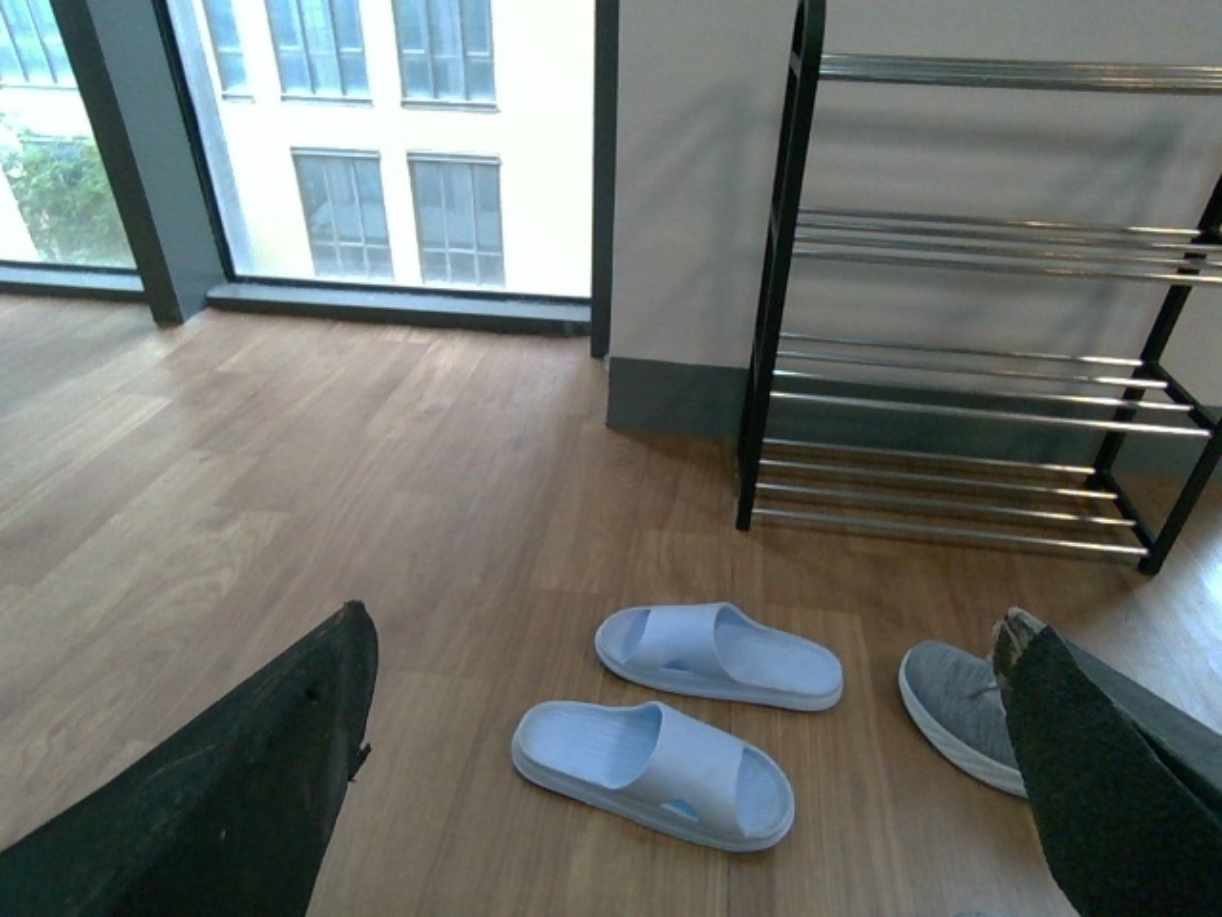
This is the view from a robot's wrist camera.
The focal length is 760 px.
The estimate for the length of the pale blue slide at (646, 763) is 225 millimetres.
Checking the grey sneaker at (948, 686) against the rack, the farther from the camera turns out to be the rack.
The physical width of the pale blue slide at (646, 763) comes out to 89 millimetres.
The picture puts the pale blue slide at (646, 763) at a depth of 593 millimetres.
The pale blue slide at (646, 763) lies at a distance from the rack at (986, 497) of about 598 millimetres.
